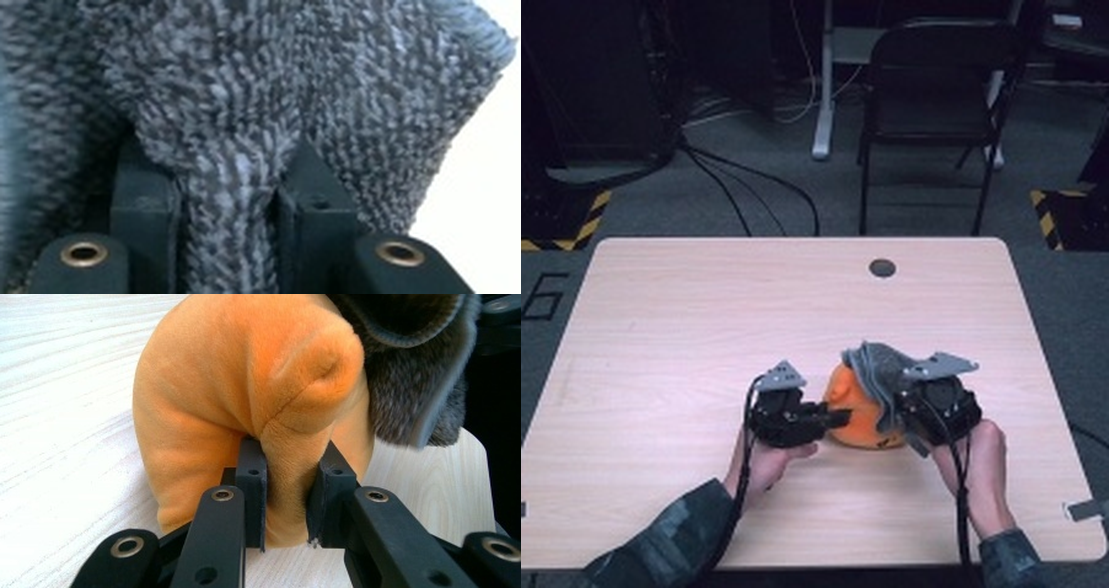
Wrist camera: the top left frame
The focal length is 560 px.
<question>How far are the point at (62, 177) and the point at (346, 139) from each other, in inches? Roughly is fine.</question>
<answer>2 inches</answer>
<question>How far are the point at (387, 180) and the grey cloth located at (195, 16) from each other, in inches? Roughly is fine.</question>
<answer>2 inches</answer>
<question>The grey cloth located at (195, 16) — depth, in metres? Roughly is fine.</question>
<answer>0.07 metres</answer>
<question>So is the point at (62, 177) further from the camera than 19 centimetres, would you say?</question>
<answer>No</answer>
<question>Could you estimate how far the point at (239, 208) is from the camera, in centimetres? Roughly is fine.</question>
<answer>8 centimetres</answer>
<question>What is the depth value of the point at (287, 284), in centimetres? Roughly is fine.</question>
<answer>8 centimetres</answer>
